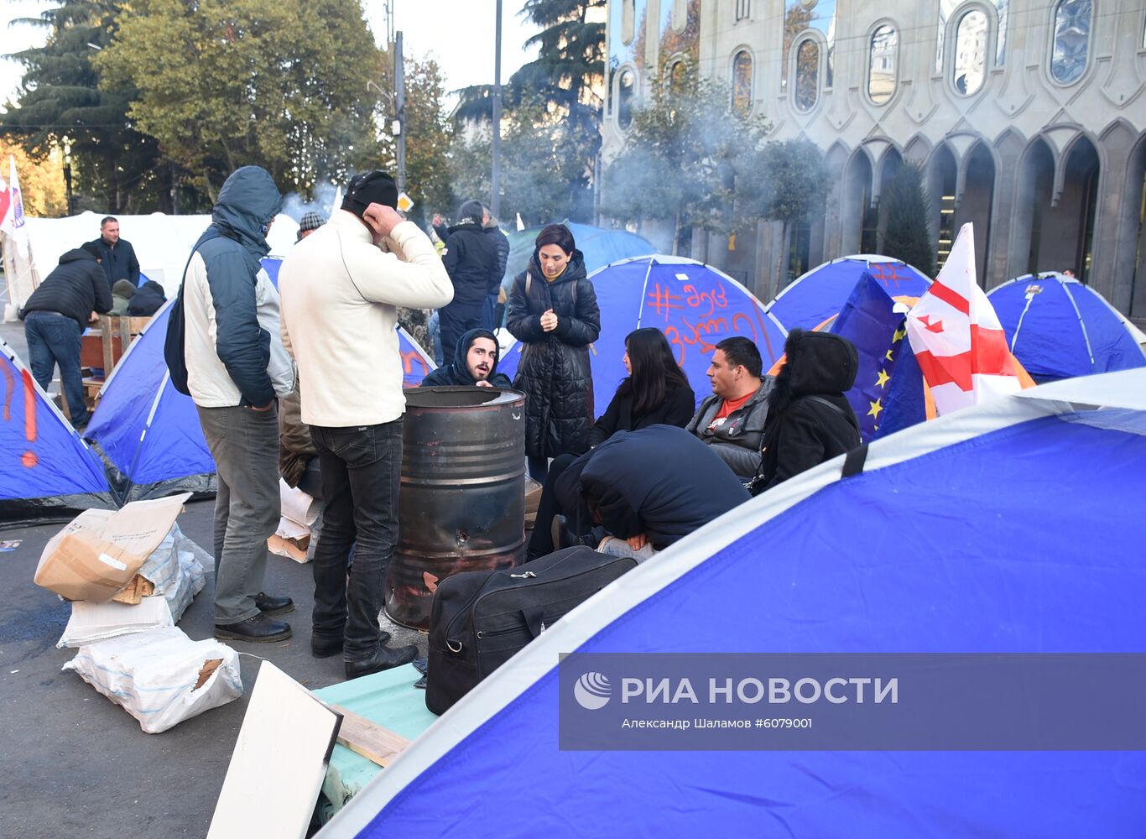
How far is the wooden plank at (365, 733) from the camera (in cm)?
277.9
